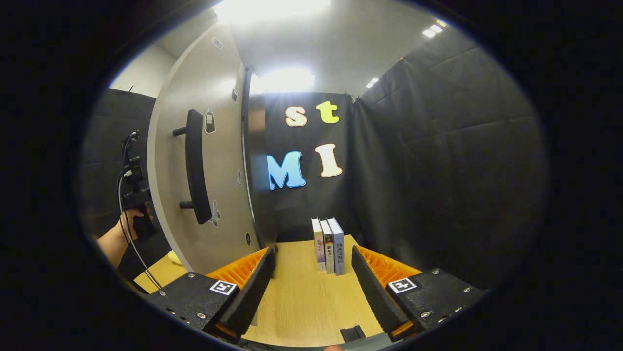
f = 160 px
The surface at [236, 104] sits 356 mm from the camera.
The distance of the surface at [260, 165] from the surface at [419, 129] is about 756 mm.
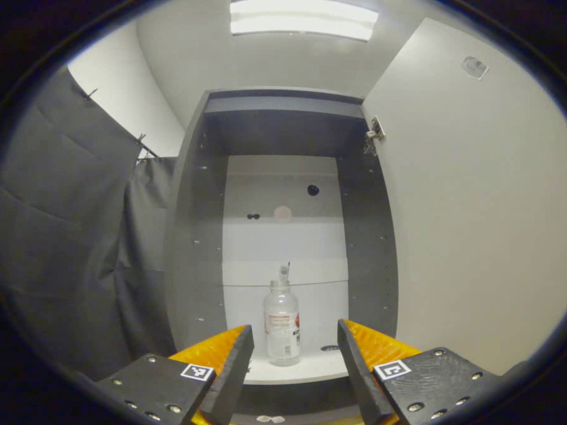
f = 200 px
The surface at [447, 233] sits 198 mm from the camera.
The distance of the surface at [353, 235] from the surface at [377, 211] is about 147 mm.
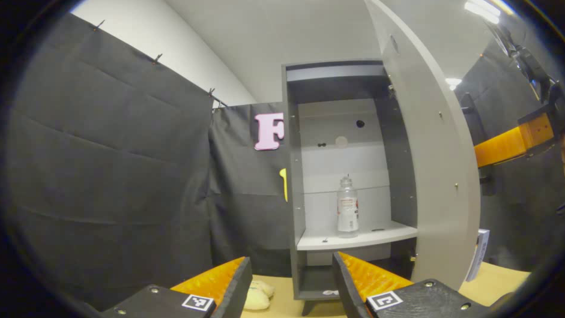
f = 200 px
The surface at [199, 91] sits 1459 mm from the camera.
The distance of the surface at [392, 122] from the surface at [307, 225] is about 598 mm.
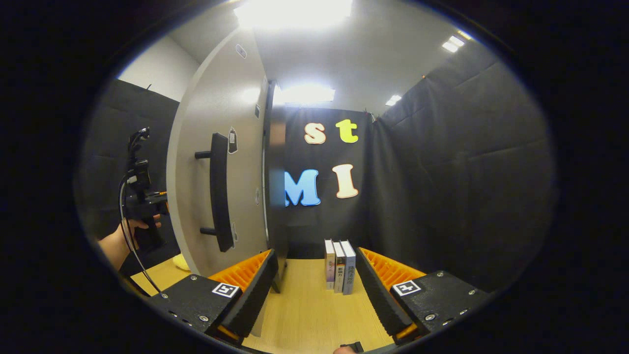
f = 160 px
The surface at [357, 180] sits 1116 mm from the camera.
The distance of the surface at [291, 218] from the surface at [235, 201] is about 824 mm.
